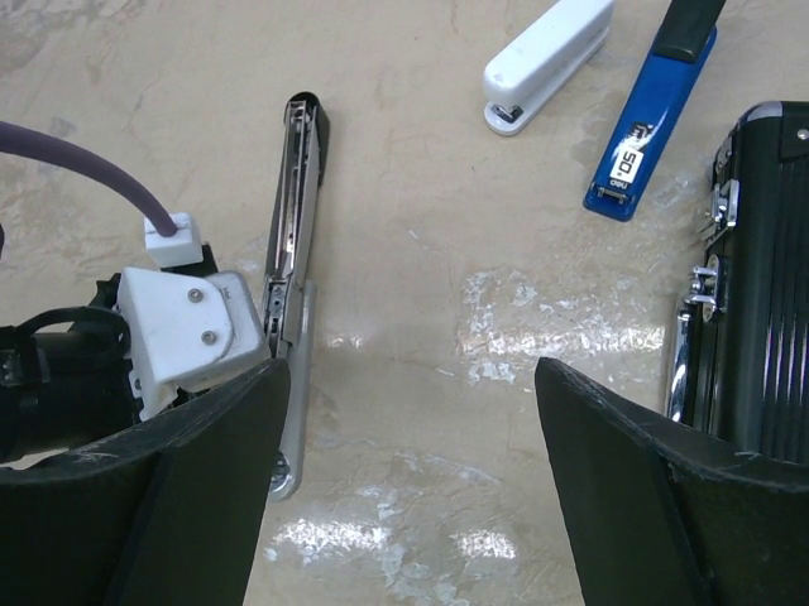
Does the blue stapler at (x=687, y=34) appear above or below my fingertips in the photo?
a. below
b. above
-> b.
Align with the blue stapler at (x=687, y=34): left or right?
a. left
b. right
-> b.
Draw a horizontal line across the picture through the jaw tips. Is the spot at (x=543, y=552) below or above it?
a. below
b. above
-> a.
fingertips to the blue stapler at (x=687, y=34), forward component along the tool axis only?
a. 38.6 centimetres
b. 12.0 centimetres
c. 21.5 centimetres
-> c.
